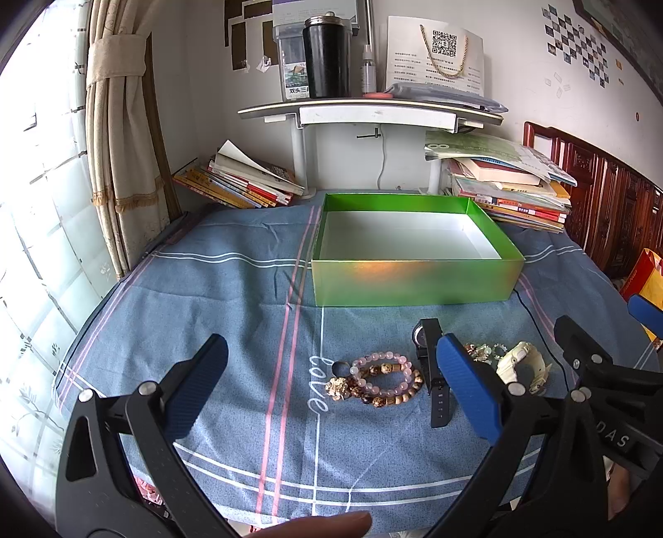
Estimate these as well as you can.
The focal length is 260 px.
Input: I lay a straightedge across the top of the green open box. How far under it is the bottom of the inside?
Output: 3 in
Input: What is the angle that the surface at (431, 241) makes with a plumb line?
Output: 88°
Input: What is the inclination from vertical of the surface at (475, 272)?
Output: 1°
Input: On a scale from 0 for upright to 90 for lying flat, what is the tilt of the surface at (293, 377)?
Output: 90°
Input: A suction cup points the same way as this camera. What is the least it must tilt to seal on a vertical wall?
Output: 38°
